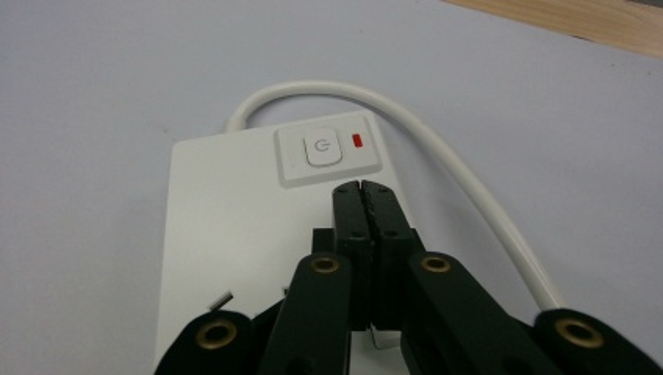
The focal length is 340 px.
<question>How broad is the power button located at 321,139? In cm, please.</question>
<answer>1.3</answer>
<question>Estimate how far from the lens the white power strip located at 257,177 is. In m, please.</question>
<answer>0.126</answer>
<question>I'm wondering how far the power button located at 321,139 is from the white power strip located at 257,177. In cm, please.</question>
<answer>2.8</answer>
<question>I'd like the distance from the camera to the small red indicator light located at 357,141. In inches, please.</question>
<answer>5.2</answer>
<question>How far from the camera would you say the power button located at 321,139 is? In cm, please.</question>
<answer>13.1</answer>
